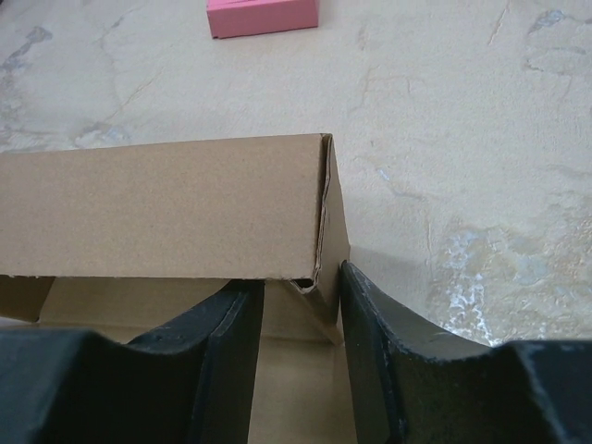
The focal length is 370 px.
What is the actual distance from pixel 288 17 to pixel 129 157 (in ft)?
0.644

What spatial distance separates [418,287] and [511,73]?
0.497 ft

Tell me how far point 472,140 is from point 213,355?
0.195 metres

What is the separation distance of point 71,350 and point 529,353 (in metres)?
0.042

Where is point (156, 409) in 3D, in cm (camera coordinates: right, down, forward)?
(-2.1, 2.6, 5.1)

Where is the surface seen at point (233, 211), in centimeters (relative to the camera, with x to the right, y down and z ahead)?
(-2.1, -0.5, 11.0)

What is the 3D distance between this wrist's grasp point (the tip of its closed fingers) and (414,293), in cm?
6.5

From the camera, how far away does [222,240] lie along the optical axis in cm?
10.7

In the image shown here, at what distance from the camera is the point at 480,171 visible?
0.654ft

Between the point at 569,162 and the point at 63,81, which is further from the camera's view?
the point at 63,81

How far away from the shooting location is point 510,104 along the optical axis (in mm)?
214

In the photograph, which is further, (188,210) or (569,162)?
(569,162)

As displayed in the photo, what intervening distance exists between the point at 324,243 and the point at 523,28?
234 millimetres

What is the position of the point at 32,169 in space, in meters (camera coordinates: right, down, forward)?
(-0.099, -0.021, 0.132)

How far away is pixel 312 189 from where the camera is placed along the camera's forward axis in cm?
10.9

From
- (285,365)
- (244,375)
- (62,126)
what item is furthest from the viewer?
(62,126)

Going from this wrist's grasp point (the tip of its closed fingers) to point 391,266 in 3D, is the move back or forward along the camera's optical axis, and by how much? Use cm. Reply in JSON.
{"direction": "forward", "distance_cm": 3.7}

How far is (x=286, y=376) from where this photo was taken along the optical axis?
172 millimetres

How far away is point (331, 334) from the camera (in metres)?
0.155

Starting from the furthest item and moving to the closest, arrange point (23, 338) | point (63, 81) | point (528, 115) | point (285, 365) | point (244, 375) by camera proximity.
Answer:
point (63, 81) > point (528, 115) > point (285, 365) > point (244, 375) > point (23, 338)

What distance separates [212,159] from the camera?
0.119 metres

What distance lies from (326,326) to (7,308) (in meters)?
0.170

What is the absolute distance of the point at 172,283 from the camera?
20.1cm

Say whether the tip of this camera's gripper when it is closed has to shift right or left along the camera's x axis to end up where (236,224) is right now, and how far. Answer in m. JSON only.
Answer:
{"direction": "left", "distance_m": 0.018}

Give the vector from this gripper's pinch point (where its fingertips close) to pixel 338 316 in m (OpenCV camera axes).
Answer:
(0.016, 0.019, 0.001)

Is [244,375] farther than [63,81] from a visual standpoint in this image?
No

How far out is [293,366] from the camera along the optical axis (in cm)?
17.3
